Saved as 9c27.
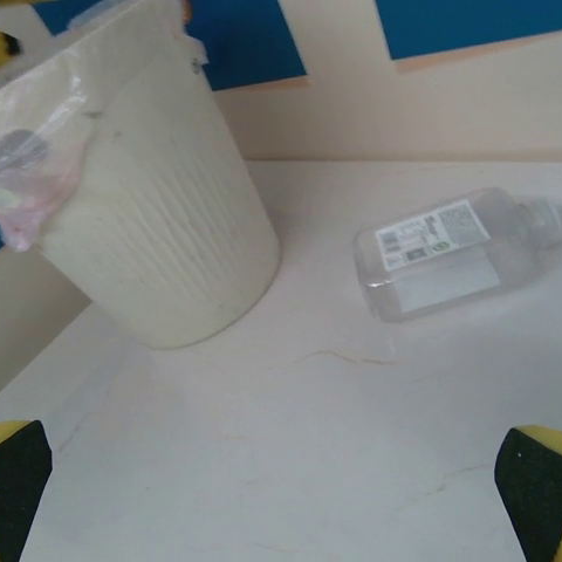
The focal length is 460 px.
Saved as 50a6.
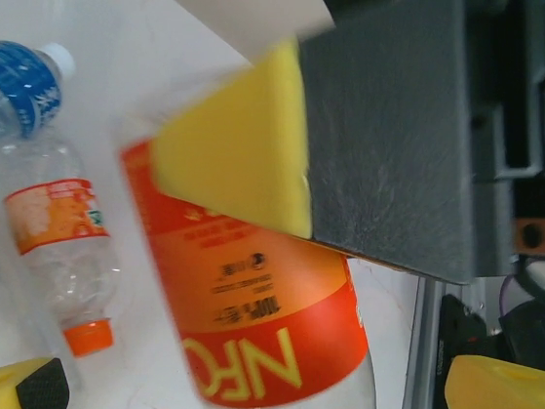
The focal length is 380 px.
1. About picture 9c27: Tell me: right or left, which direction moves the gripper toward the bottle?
Right
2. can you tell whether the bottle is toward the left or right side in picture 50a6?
Left
